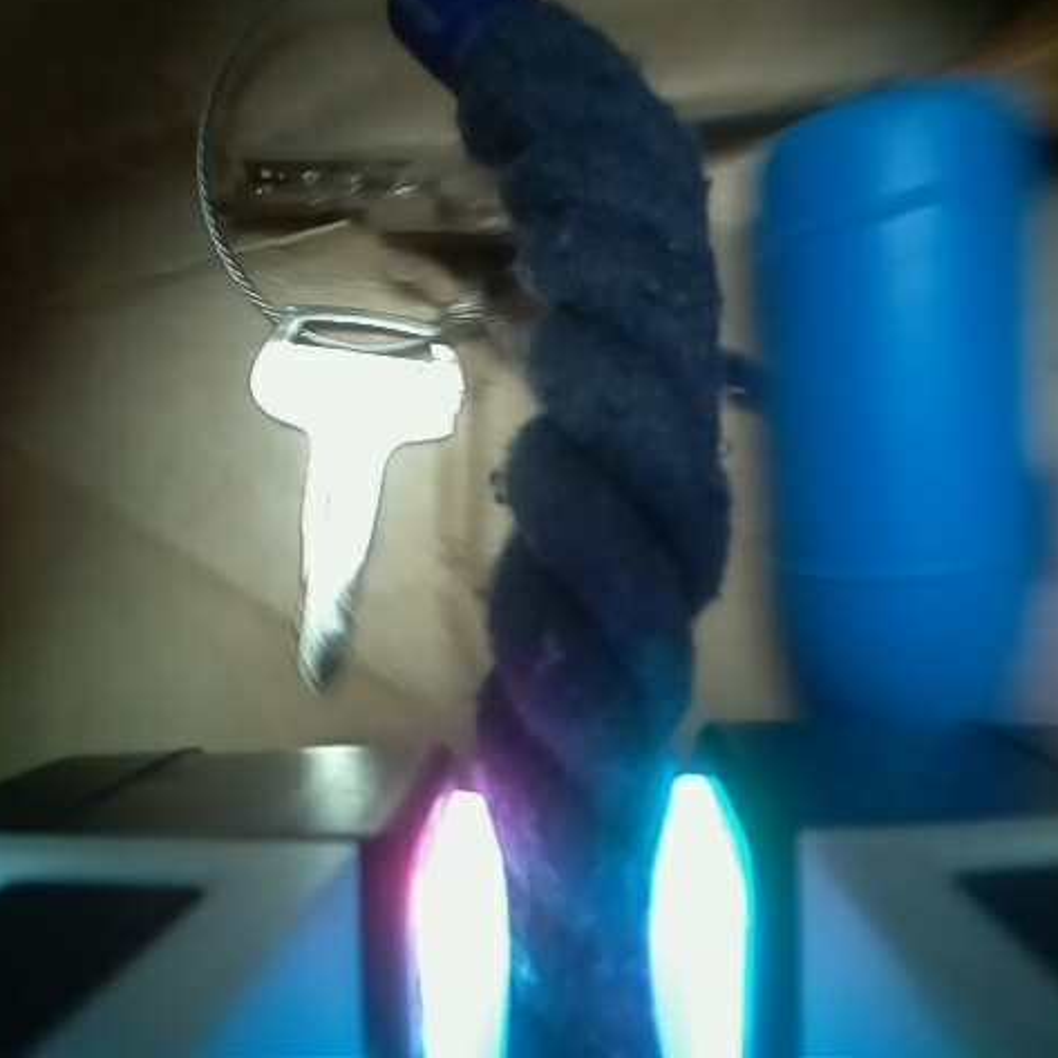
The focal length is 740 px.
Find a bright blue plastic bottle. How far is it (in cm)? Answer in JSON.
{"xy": [900, 408], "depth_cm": 9.2}
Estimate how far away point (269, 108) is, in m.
0.11
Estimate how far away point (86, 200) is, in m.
0.11
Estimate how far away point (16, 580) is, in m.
0.12
